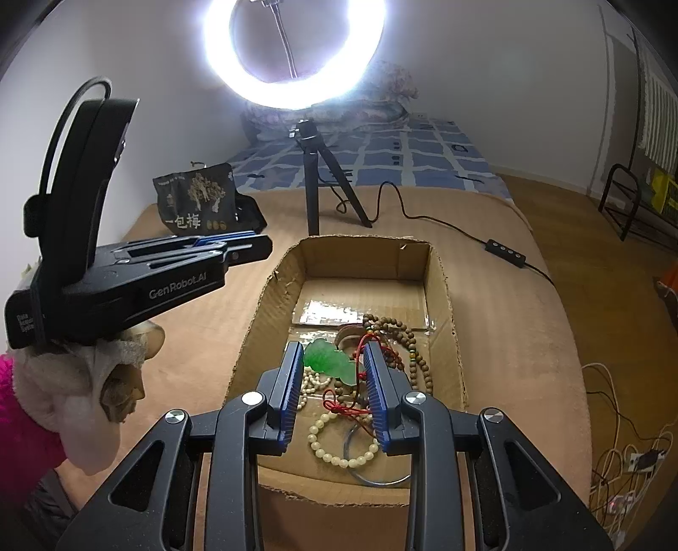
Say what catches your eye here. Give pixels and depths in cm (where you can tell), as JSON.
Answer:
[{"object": "red cord", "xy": [339, 407]}, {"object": "green jade pendant", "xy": [329, 360], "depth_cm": 11.5}]

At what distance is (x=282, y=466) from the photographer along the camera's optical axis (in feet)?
0.600

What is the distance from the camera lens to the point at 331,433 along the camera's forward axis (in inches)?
7.86

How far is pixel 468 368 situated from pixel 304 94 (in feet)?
1.223

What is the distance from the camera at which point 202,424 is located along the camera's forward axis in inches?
2.56

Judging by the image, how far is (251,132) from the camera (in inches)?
41.22

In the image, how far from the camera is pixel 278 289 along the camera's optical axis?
27.8cm

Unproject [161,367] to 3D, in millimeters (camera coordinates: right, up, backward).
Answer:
(-222, -110, -271)

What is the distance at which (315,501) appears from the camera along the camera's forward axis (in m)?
0.118

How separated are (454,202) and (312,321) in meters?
0.372

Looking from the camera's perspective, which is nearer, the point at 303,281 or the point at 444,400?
the point at 444,400

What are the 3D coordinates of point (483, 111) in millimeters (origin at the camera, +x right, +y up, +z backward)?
(854, 967, -1066)

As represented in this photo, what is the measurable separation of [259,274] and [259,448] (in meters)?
0.327

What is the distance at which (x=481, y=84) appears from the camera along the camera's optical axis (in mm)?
949

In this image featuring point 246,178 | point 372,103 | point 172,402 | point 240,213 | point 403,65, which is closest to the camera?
point 172,402

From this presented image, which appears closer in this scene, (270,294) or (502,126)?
(270,294)

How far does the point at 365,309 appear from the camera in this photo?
295mm
